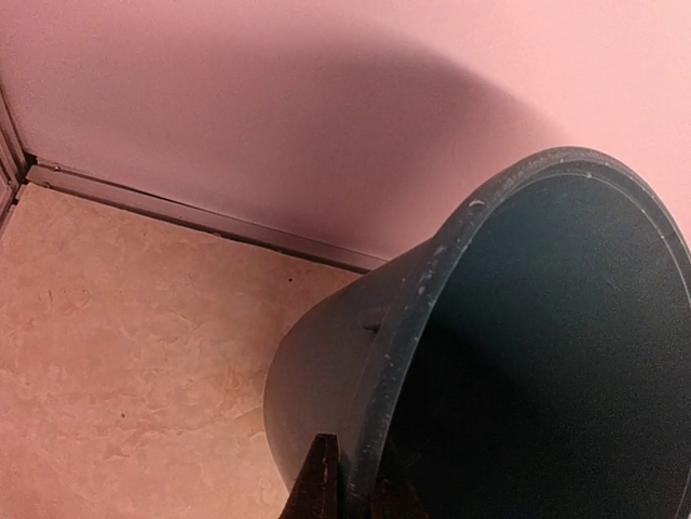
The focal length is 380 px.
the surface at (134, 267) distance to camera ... 36 cm
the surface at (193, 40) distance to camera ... 23 cm
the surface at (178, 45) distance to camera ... 23 cm
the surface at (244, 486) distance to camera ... 32 cm
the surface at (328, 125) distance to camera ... 30 cm
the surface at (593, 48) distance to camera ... 19 cm
